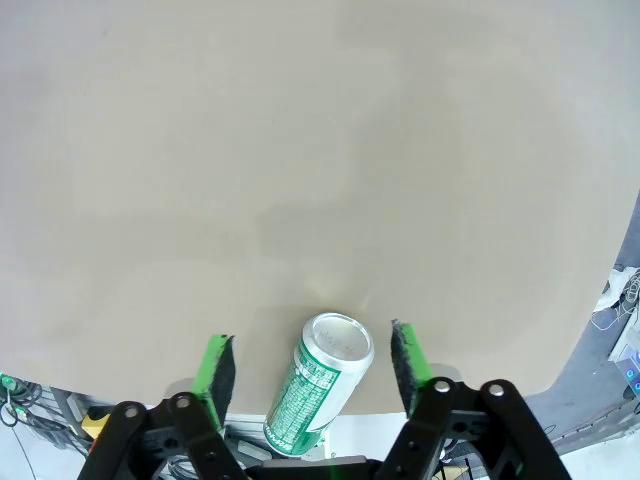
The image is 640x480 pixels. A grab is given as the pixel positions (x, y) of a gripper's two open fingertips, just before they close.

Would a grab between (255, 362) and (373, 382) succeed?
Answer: Yes

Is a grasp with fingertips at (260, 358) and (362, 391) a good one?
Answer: Yes

